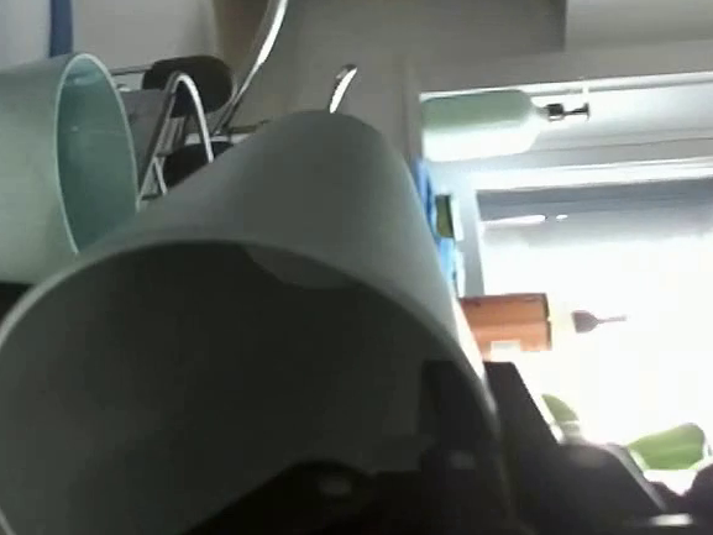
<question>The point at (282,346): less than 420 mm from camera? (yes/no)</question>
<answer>yes</answer>
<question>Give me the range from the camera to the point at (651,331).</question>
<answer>1082 mm</answer>
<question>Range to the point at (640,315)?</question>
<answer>1103 mm</answer>
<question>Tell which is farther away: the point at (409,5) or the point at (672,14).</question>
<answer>the point at (409,5)</answer>
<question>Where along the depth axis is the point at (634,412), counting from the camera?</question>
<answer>1007 mm</answer>
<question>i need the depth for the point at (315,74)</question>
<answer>1367 mm</answer>
